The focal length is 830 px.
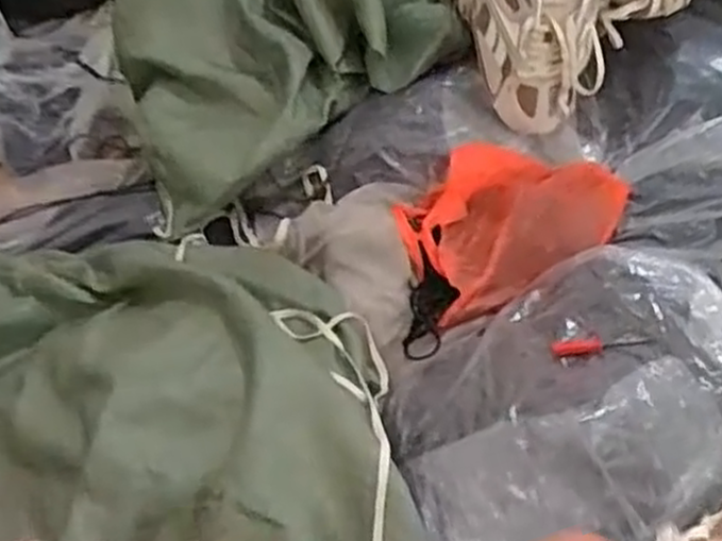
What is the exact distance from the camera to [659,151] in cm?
97.4

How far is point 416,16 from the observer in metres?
1.116

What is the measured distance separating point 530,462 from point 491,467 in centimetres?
3.4

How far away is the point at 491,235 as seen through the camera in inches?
36.99

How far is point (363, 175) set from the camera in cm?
102.3

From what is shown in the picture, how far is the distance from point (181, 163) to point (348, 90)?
0.236 meters

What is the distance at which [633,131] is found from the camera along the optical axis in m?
0.990

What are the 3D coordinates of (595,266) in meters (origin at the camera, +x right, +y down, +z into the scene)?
(0.243, -0.004, 0.831)

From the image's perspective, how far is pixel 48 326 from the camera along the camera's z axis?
0.979 metres

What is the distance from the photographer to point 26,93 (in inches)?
58.64

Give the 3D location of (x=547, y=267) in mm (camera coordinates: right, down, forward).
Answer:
(203, -4, 884)

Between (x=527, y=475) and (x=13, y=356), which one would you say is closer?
(x=527, y=475)

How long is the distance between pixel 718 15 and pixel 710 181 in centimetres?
22.9

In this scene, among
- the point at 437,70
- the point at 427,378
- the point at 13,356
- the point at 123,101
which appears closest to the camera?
the point at 427,378

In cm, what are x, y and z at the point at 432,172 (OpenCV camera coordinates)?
(8.7, -11.7, 98.6)

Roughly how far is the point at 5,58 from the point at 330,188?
2.614 feet

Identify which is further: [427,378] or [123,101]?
[123,101]

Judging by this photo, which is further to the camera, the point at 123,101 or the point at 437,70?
the point at 123,101

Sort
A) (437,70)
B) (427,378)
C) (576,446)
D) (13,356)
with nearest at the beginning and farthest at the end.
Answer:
1. (576,446)
2. (427,378)
3. (13,356)
4. (437,70)

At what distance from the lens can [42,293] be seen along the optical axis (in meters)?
1.002

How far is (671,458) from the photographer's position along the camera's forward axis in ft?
2.286

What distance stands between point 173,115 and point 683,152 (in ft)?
2.174

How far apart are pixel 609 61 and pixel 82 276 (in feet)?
2.310
